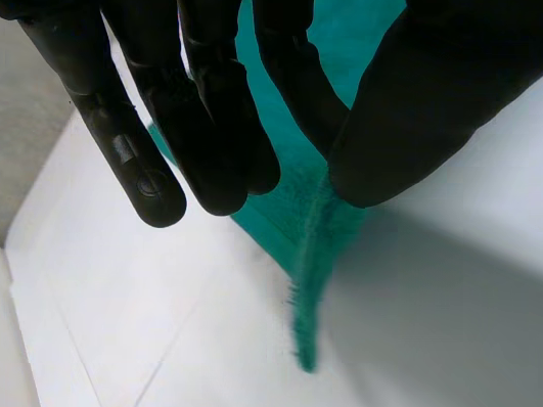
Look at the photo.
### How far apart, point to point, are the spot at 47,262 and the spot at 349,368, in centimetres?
45.7

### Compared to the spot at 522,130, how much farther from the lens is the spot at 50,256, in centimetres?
32.7

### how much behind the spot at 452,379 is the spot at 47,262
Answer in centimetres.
34.6

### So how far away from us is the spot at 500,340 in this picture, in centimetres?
16.2

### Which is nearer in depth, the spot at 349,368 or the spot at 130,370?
spot at 349,368

